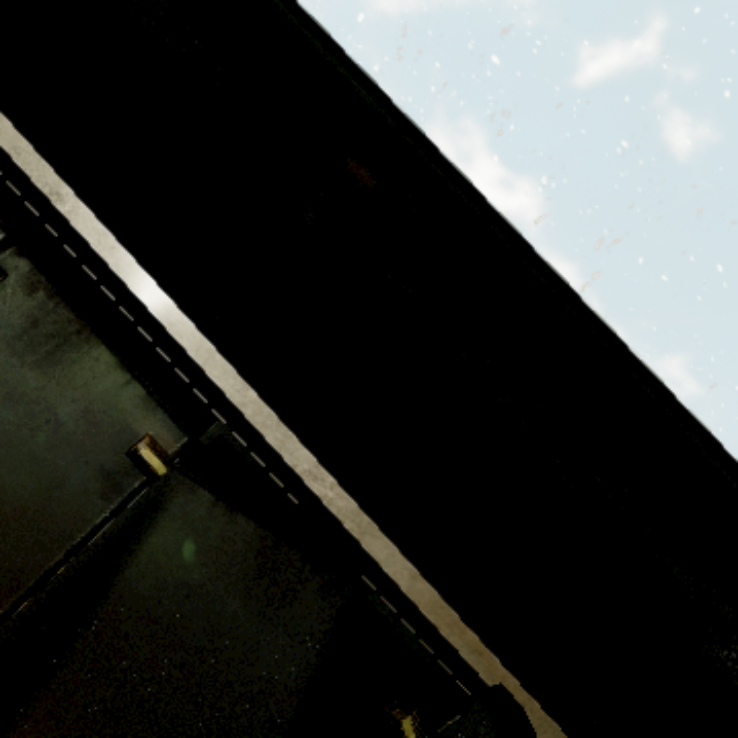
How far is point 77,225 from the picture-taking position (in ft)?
3.86

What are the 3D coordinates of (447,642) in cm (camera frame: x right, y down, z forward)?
(13, 49, 132)

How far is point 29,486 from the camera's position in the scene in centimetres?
110

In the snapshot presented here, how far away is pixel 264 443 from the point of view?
125 centimetres

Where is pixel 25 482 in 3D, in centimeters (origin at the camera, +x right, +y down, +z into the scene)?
(-59, 19, 110)

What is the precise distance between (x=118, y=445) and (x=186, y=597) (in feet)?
0.94

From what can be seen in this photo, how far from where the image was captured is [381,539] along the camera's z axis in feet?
4.18

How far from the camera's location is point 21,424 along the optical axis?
1.11 metres

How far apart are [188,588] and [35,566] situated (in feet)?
0.85

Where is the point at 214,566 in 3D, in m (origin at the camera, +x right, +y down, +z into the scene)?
(-0.28, 0.34, 1.18)

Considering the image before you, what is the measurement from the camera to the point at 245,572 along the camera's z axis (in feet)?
3.95

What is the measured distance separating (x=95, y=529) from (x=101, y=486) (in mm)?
72

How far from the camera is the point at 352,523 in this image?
4.18ft

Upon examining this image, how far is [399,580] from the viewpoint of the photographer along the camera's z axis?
4.25 feet

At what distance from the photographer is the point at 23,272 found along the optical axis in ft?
3.78
